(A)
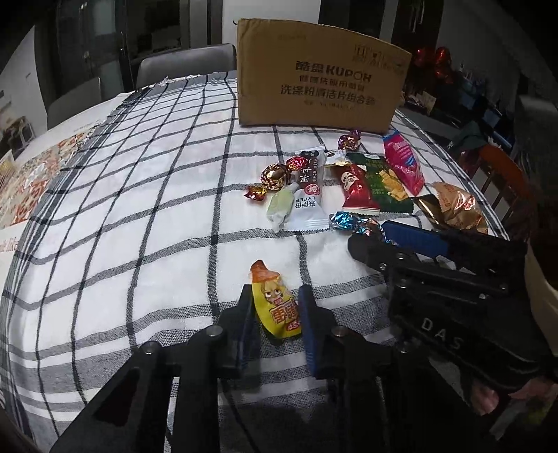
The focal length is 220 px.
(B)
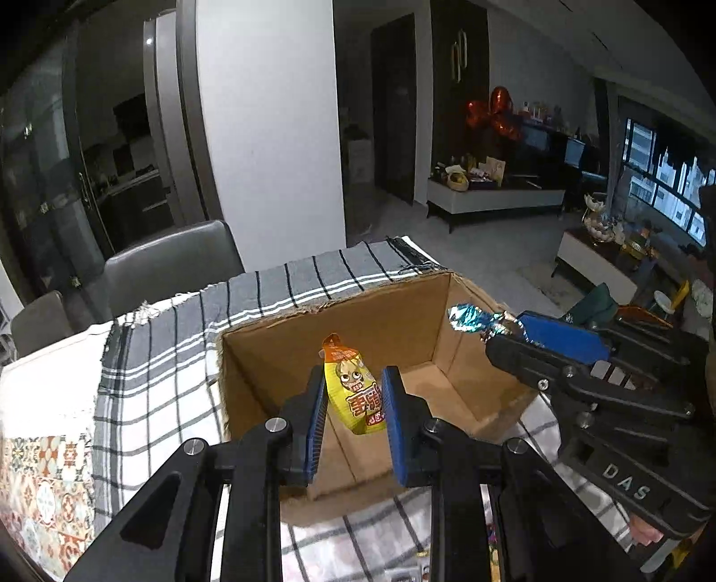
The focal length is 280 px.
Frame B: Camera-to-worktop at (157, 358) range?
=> Somewhere near 37.7 centimeters.
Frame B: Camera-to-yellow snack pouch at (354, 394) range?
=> 10.5 centimeters, roughly.
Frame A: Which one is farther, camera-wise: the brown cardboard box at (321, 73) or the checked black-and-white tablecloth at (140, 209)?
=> The brown cardboard box lies farther out.
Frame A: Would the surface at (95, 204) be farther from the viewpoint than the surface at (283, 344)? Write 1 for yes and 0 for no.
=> 1
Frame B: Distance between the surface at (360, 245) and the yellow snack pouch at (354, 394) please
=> The distance is about 53.0 centimeters.
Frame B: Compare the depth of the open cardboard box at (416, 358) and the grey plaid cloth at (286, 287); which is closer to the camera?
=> That would be the open cardboard box.
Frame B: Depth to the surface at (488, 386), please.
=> Around 25.5 centimeters.
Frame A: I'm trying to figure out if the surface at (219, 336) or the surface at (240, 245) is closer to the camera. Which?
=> It's the surface at (219, 336).
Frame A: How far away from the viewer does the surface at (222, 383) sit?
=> Maybe 9.5 centimeters.
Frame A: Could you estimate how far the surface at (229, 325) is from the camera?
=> It's roughly 8.3 centimeters from the lens.
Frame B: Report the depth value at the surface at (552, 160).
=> About 240.6 centimeters from the camera.
